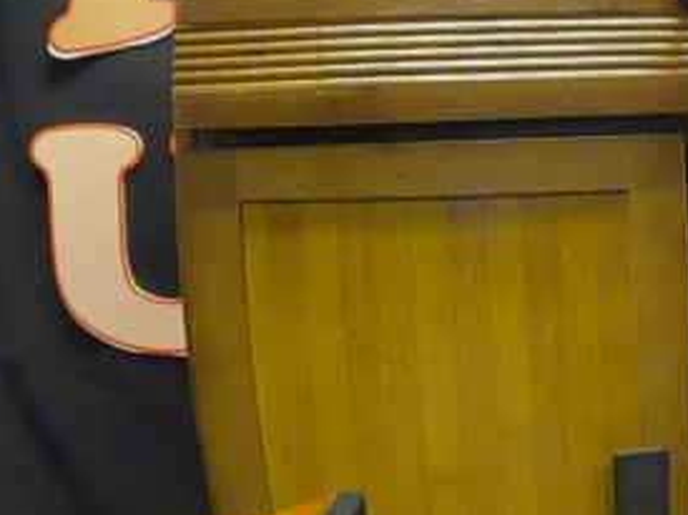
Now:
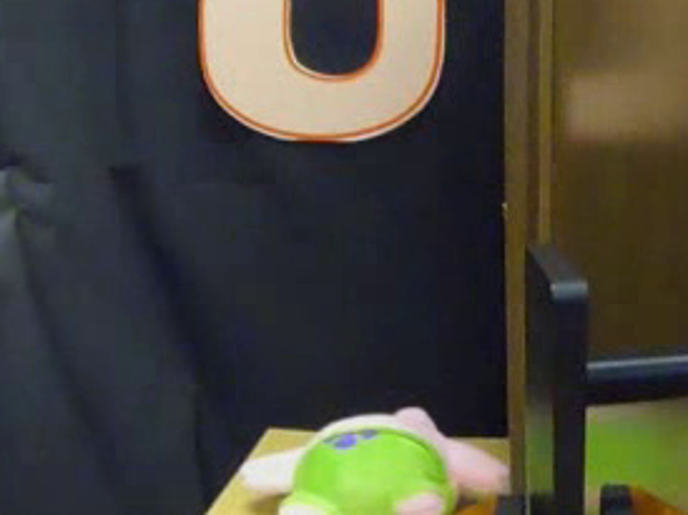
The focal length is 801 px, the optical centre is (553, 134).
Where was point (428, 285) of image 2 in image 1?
hidden
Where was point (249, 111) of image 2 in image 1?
[101, 327]
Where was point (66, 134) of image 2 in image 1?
out of view
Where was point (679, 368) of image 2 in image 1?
moved
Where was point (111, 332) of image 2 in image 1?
[3, 503]
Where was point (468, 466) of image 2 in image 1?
out of view
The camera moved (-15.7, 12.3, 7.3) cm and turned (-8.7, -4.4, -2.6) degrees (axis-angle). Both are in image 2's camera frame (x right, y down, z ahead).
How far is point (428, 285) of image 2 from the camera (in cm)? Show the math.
Same point in image 1: hidden, so can't triangulate
Depth by eye ≈ 87.3 cm
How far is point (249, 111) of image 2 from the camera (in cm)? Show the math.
Same point in image 1: (101, 327)
Lens distortion: too large to triangulate
Depth by eye ≈ 82.6 cm
